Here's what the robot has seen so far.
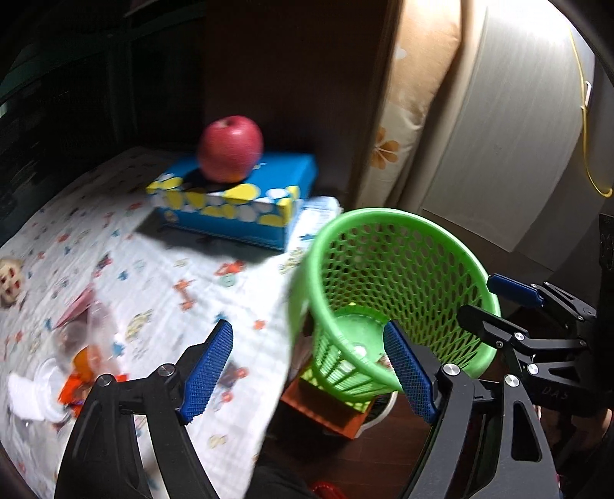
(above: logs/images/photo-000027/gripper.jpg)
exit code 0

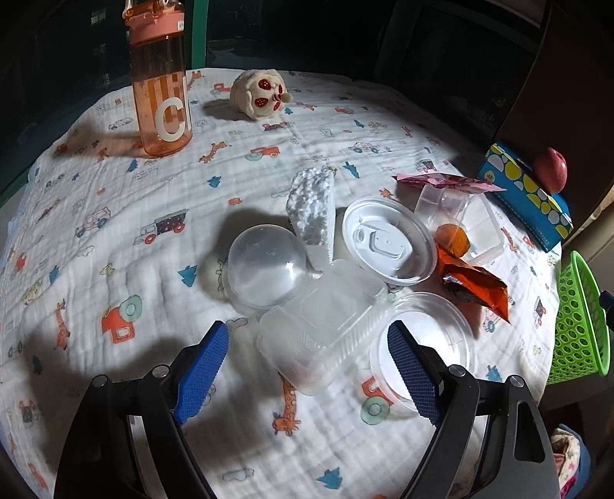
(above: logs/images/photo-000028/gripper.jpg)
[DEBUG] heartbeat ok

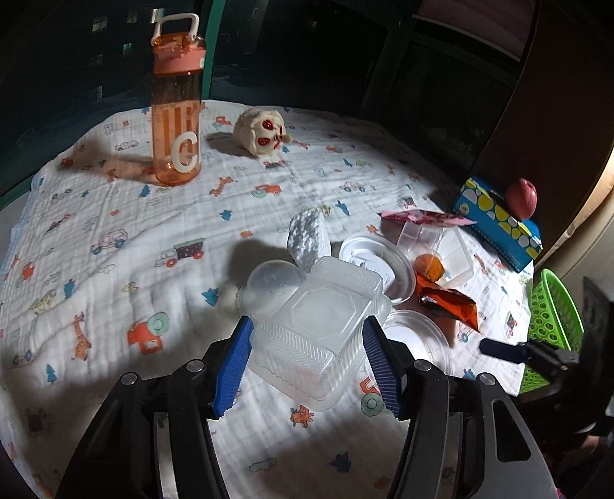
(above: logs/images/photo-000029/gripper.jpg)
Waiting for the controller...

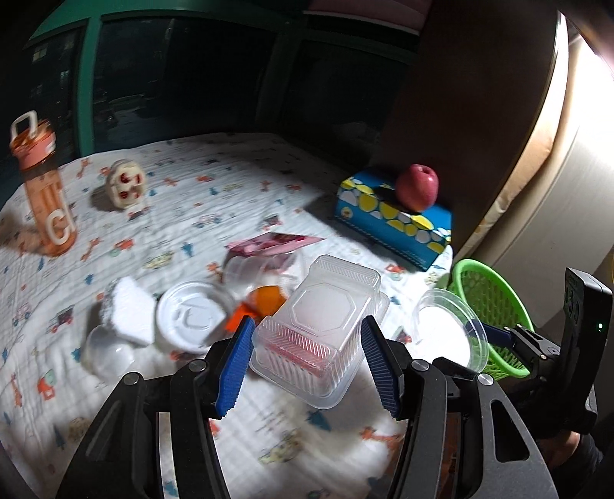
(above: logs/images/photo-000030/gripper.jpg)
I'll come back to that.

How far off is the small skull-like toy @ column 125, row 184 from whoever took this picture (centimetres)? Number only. 30.1
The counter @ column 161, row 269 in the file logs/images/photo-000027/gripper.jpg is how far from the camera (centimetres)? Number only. 29.2
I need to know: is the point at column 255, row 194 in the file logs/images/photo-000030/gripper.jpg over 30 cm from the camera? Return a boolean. True
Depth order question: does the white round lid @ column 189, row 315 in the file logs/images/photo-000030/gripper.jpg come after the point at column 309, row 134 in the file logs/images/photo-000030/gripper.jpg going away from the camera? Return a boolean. False
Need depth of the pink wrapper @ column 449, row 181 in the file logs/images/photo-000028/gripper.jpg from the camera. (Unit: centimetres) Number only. 23.2
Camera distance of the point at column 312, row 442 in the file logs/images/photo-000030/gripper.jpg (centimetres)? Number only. 18.2
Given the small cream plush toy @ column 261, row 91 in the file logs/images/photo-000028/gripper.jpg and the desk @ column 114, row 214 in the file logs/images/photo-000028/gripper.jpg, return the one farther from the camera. small cream plush toy
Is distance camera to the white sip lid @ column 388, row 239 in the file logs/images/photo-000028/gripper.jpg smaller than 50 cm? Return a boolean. True
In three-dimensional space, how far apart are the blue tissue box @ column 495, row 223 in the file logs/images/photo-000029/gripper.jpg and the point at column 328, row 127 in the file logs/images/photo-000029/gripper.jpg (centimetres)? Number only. 49.5
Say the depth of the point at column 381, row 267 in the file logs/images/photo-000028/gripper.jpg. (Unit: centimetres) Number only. 19.8
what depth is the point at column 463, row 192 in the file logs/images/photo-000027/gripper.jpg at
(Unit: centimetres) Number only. 51.4
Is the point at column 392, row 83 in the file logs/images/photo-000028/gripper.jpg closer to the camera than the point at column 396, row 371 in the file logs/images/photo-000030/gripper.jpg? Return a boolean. False
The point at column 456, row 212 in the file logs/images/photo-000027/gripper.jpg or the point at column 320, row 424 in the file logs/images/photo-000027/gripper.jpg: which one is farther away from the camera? point at column 456, row 212 in the file logs/images/photo-000027/gripper.jpg
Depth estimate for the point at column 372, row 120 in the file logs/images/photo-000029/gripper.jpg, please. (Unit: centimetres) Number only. 77.7
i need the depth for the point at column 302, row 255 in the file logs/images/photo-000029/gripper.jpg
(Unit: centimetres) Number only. 19.0
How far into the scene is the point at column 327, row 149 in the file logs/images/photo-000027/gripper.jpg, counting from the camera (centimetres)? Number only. 35.3
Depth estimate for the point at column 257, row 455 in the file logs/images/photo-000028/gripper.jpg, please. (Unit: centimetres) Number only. 10.7
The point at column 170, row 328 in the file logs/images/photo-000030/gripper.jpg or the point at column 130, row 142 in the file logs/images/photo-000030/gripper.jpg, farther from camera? point at column 130, row 142 in the file logs/images/photo-000030/gripper.jpg
